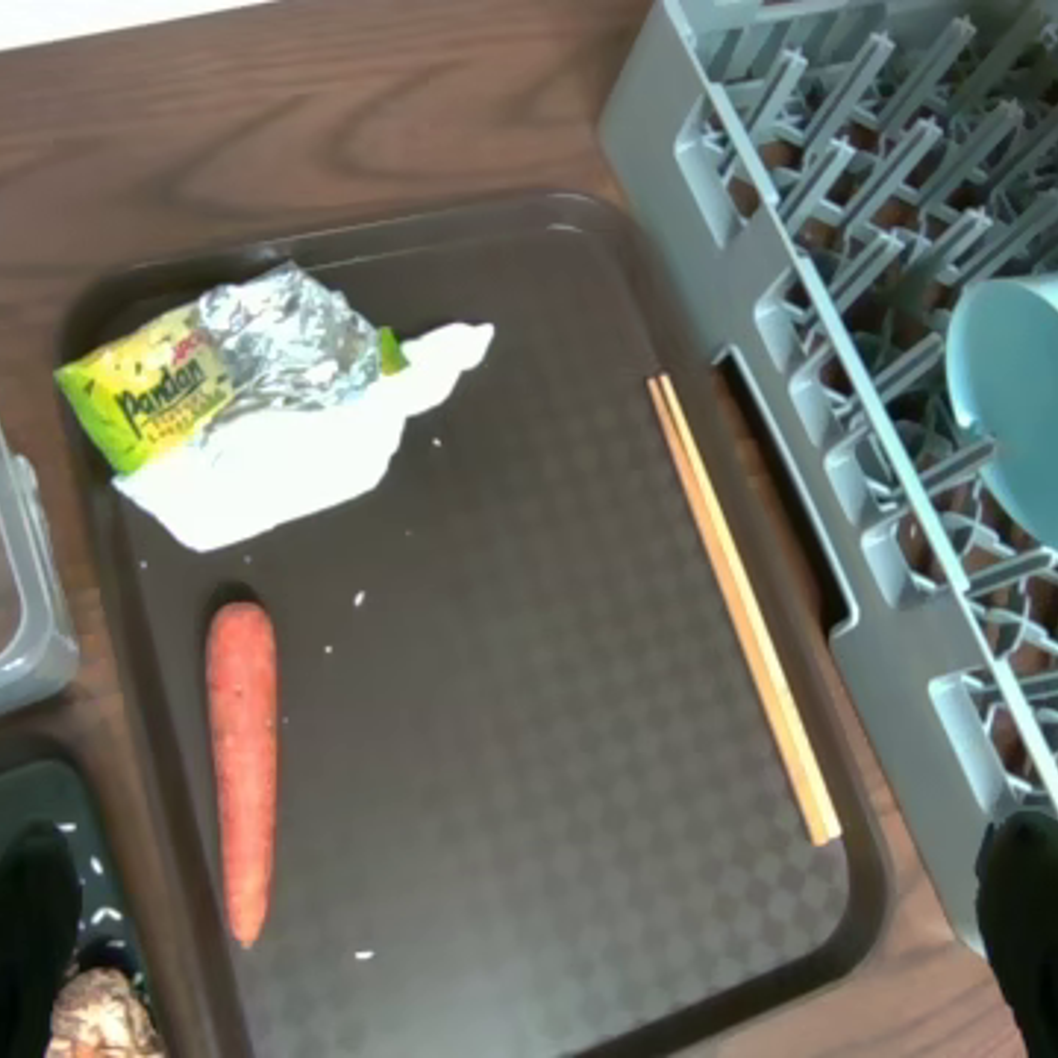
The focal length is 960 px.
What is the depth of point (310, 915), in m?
0.39
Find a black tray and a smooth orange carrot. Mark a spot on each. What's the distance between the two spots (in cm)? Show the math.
Black tray: at (559, 891), depth ≈ 41.2 cm
Smooth orange carrot: at (239, 650), depth ≈ 39.1 cm
Offset in the image plane ≈ 17.0 cm
Depth offset = 41.2 - 39.1 = 2.1 cm
Total distance = sqrt(offset in the image plane^2 + depth offset^2) = sqrt(17.0^2 + 2.1^2) = 17.1 cm
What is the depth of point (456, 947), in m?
0.40
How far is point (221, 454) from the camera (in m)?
0.42
